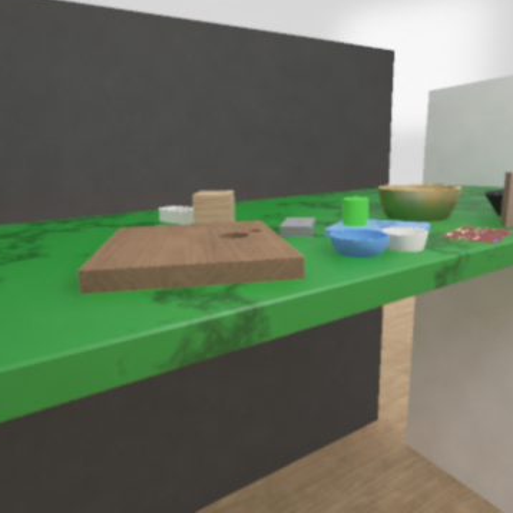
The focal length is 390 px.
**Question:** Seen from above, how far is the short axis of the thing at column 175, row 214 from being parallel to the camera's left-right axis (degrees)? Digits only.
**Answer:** 46

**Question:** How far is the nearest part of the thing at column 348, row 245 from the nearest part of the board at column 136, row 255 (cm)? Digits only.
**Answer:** 4.9

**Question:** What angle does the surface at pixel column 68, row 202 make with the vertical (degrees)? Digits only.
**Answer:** 0

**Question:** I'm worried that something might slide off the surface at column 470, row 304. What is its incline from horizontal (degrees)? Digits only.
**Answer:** 90

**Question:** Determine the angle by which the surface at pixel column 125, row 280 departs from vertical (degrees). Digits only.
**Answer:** 0

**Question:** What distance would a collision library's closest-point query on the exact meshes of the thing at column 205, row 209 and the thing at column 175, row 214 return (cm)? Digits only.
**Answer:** 2.5

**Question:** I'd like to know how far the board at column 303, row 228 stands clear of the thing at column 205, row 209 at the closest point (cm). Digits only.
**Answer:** 7.2

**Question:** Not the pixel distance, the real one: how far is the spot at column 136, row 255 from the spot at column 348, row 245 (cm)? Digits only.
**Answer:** 19.5

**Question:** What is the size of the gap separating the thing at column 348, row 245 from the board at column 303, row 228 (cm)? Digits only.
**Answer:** 6.4

